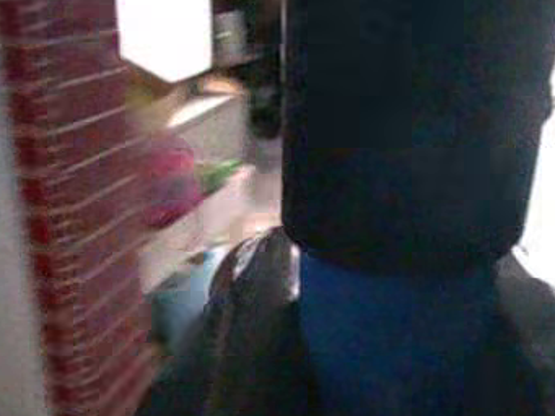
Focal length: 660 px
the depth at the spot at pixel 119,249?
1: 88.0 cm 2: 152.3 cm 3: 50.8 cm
1
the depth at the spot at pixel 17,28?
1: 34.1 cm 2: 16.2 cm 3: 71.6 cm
3
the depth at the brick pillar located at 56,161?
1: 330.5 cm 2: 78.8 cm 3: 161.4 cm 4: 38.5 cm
2
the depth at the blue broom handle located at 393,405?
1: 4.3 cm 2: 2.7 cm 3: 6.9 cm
3
